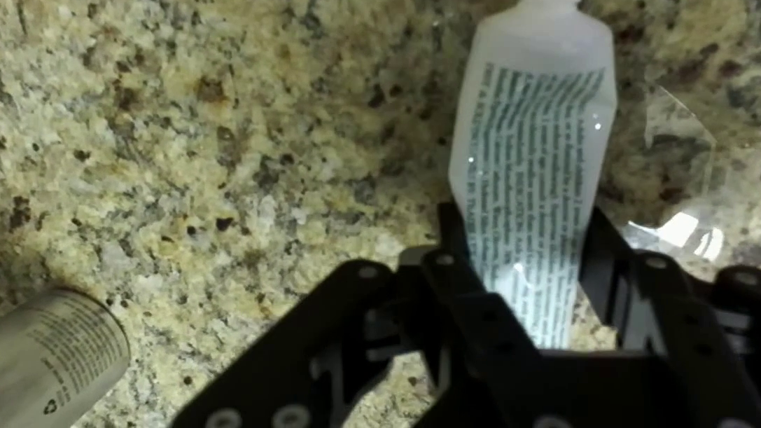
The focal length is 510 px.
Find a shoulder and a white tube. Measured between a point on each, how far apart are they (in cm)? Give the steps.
Shoulder: pixel (543, 39), depth ≈ 13.2 cm
White tube: pixel (533, 134), depth ≈ 14.2 cm
Offset across the image ≈ 2.4 cm
Depth offset = 14.2 − 13.2 = 1.0 cm
Distance = √(offset across the image² + depth offset²) = √(2.4² + 1.0²) = 2.6 cm
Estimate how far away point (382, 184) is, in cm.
18.1
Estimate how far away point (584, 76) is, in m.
0.135
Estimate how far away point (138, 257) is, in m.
0.213
